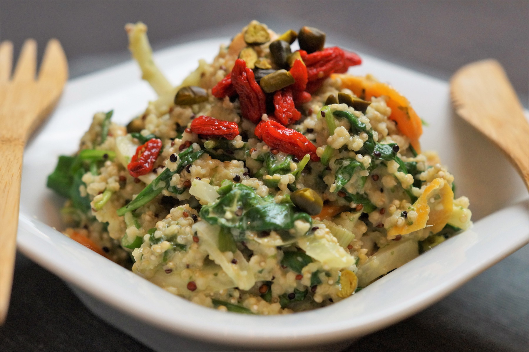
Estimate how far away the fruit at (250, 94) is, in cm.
35.6
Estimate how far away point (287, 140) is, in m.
0.346
